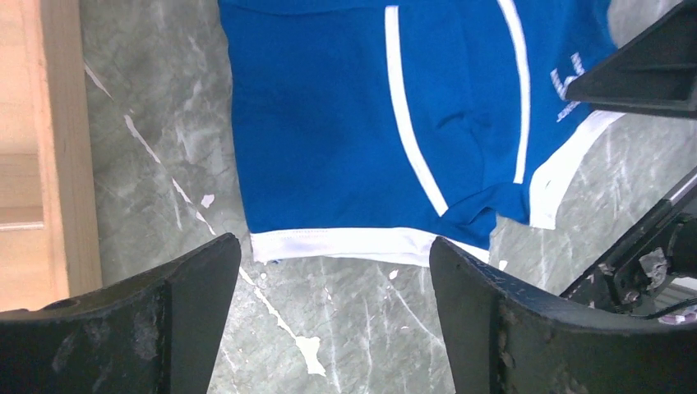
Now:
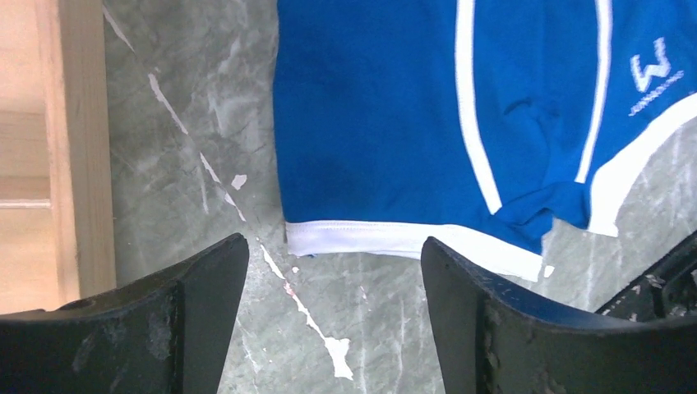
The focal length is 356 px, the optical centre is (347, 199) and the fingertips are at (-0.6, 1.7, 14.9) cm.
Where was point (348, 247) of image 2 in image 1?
[310, 252]
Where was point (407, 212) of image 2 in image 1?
[359, 218]
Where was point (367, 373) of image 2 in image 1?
[339, 368]
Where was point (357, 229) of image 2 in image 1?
[317, 235]
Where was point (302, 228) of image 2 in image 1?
[266, 238]
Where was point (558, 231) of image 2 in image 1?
[506, 227]
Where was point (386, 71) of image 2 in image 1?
[329, 99]
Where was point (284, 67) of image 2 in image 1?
[239, 102]
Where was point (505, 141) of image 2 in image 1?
[442, 151]
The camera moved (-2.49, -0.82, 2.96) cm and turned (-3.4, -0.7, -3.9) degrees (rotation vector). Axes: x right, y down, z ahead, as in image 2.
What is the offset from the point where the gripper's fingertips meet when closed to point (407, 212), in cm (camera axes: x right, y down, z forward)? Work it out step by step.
Same point in image 1: (359, 218)
Lens distortion: small
Corrected for the turn = (359, 218) rotated by (3.4, 0.7, 3.9) degrees = (363, 198)
Parallax in x = 363 - 407 = -44 px
Pixels from centre = 363 - 347 = 16 px
Depth = (focal length * move right - pixels from centre * move ahead) / parallax = (356 * (-2.49) - 16 * 2.96) / (-44) = (-886.44 - 47.36) / (-44) = -933.8 / (-44) = 21.2 cm
Right of the camera = (x - centre x) * depth / focal length = (407 - 347) * 21.2 / 356 = 3.6 cm
Down from the camera = (y - centre y) * depth / focal length = (212 - 199) * 21.2 / 356 = 0.8 cm
Offset = (right, down, depth) - fingertips = (3.6, 0.8, 21.2) - (-0.6, 1.7, 14.9) = (4.2, -0.9, 6.3) cm
Between the fingers? no
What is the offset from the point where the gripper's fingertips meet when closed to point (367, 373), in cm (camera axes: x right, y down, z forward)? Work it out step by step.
Same point in image 1: (339, 368)
Lens distortion: small
Corrected for the turn = (339, 368) rotated by (3.4, 0.7, 3.9) degrees = (333, 342)
Parallax in x = 333 - 367 = -34 px
Pixels from centre = 333 - 347 = -14 px
Depth = (focal length * move right - pixels from centre * move ahead) / parallax = (356 * (-2.49) - (-14) * 2.96) / (-34) = (-886.44 - (-41.44)) / (-34) = -845 / (-34) = 24.9 cm
Right of the camera = (x - centre x) * depth / focal length = (367 - 347) * 24.9 / 356 = 1.4 cm
Down from the camera = (y - centre y) * depth / focal length = (373 - 199) * 24.9 / 356 = 12.2 cm
Offset = (right, down, depth) - fingertips = (1.4, 12.2, 24.9) - (-0.6, 1.7, 14.9) = (2.0, 10.5, 10.0) cm
Between the fingers? no
